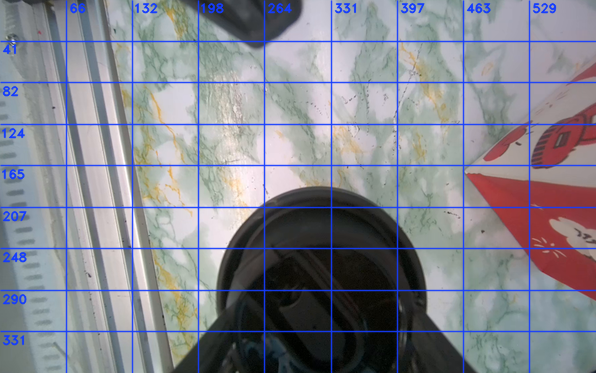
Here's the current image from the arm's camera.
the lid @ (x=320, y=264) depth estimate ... 7.8 centimeters
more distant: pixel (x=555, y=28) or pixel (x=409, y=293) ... pixel (x=555, y=28)
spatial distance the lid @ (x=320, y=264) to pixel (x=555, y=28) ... 26.4 centimeters
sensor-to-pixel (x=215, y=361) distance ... 7.1 centimeters
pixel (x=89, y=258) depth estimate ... 23.5 centimeters
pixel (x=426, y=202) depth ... 18.7 centimeters
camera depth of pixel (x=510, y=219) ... 16.9 centimeters
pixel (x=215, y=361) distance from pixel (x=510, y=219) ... 22.5 centimeters
